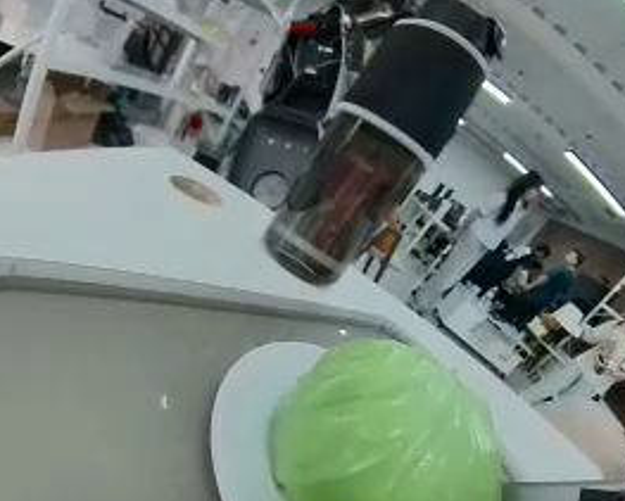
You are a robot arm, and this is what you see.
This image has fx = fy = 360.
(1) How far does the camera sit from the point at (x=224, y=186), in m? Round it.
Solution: 0.41
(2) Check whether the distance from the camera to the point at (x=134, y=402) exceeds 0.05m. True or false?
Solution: true
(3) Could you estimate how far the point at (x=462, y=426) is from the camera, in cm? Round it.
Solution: 11
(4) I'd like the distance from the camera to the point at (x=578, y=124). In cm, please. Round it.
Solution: 388
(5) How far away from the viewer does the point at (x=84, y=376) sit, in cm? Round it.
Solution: 11
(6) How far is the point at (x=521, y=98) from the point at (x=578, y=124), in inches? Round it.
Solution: 32
